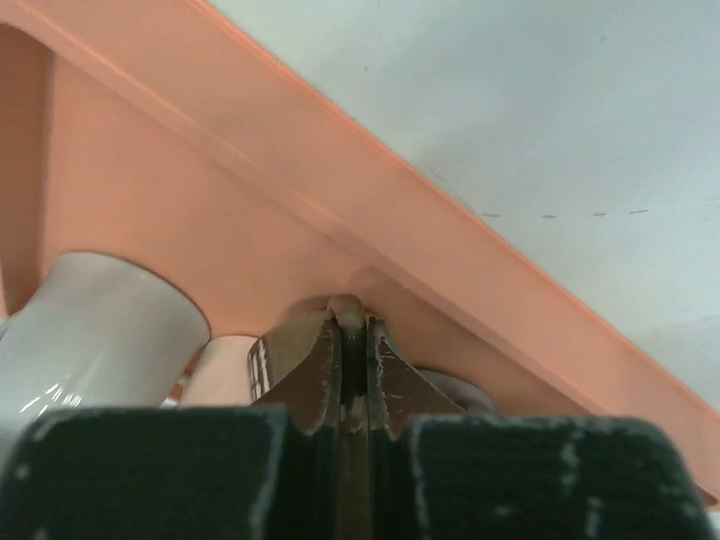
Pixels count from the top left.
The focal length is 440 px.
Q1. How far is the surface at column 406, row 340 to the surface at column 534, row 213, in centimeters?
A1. approx 8.3 cm

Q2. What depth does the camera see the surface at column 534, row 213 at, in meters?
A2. I'd estimate 0.149 m.

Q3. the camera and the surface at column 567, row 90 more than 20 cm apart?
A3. No

